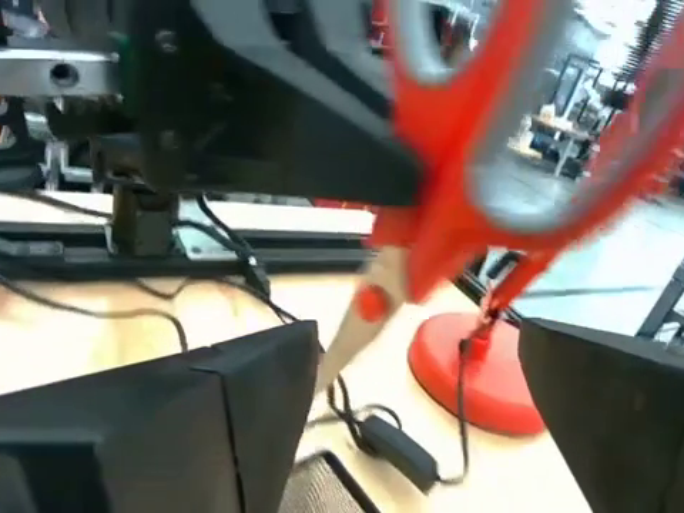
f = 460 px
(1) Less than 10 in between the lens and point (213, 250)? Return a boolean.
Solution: False
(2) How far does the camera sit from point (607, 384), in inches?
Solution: 3.1 in
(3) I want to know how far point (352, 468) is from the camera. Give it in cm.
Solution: 30.3 cm
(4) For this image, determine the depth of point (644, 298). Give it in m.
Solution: 3.187 m
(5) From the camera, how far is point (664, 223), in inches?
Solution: 202.1 in
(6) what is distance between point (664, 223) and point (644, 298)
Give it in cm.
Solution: 261.8 cm
